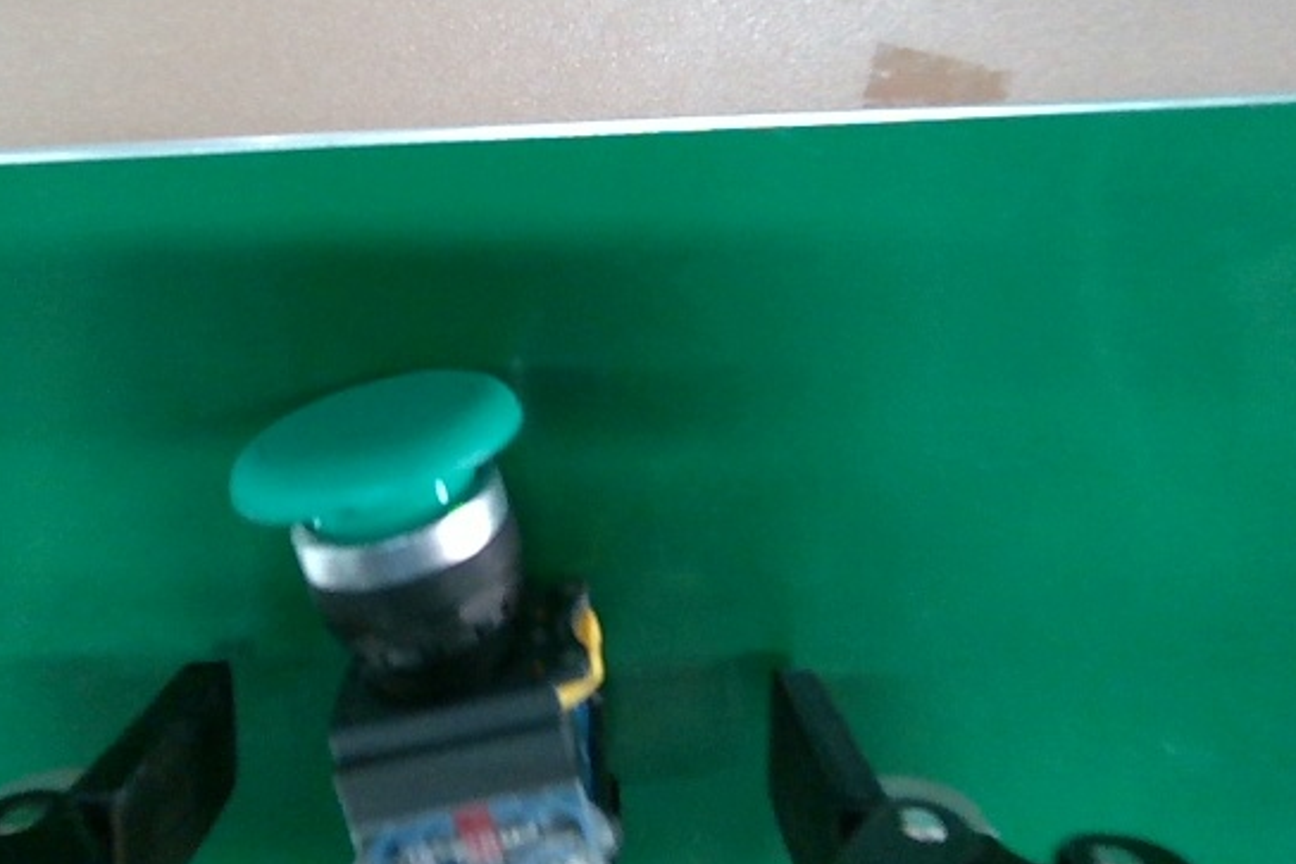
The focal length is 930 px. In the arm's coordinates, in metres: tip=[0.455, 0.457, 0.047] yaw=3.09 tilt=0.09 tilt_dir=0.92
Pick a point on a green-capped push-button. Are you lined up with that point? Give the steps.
Green-capped push-button: pixel (430, 665)
Going straight down, the gripper lands at: (509, 693)
Offset right in the picture ≈ -0.008 m
Offset up in the picture ≈ 0.023 m
Picture right, in the arm's axes = (cos(yaw), sin(yaw)) = (cos(3.09), sin(3.09)) = (-0.999, 0.052)
Picture up, in the arm's axes = (-sin(yaw), cos(yaw)) = (-0.052, -0.999)
Move = offset right · picture right + offset up · picture up = -0.008 · (-0.999, 0.052) + 0.023 · (-0.052, -0.999) = (0.007, -0.023) m
New position = tip + move = (0.455, 0.457) + (0.007, -0.023) = (0.462, 0.434) m
Distance to move = √(0.007² + (-0.023)²) = 0.024 m
Lined up (within 0.02 m)? 0.024 ≥ 0.02, so no
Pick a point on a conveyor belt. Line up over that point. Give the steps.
Conveyor belt: pixel (992, 405)
Going straight down, the gripper lands at: (509, 693)
Offset right in the picture ≈ 0.073 m
Offset up in the picture ≈ 0.057 m
Picture right, in the arm's axes = (cos(yaw), sin(yaw)) = (cos(3.09), sin(3.09)) = (-0.999, 0.052)
Picture up, in the arm's axes = (-sin(yaw), cos(yaw)) = (-0.052, -0.999)
Move = offset right · picture right + offset up · picture up = 0.073 · (-0.999, 0.052) + 0.057 · (-0.052, -0.999) = (-0.076, -0.053) m
New position = tip + move = (0.455, 0.457) + (-0.076, -0.053) = (0.379, 0.404) m
Distance to move = √((-0.076)² + (-0.053)²) = 0.093 m
Lined up to begin with (within 0.02 m)? 0.093 ≥ 0.02, so no
